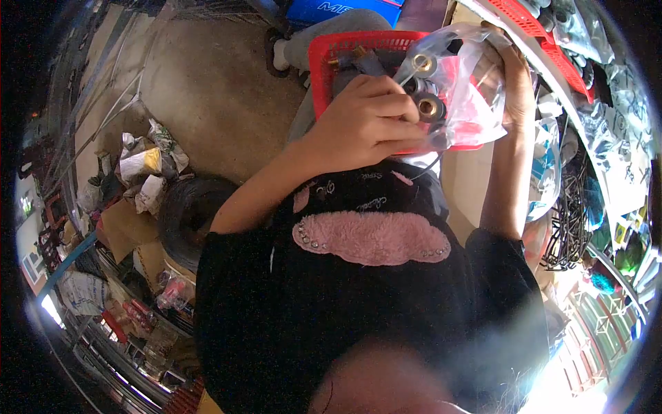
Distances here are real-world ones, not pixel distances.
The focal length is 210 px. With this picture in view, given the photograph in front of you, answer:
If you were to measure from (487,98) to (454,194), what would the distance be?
744mm

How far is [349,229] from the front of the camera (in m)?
0.219

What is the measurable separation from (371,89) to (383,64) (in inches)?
5.96

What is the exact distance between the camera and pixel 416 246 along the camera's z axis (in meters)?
0.206

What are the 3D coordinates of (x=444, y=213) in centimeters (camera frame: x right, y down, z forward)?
(20.1, 1.3, 38.3)

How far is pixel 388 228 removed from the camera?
0.219 metres

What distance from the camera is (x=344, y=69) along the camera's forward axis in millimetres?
286

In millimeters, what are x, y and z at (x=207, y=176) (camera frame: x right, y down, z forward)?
(-739, -170, 997)

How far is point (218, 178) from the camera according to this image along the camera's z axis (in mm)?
1012

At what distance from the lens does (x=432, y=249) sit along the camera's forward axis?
0.664 ft

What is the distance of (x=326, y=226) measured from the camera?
0.220m

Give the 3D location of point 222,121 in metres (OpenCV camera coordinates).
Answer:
(-0.639, -0.457, 0.941)

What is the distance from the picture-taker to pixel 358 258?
0.200 m

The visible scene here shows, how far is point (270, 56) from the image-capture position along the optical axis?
1.916 feet

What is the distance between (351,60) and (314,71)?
63mm
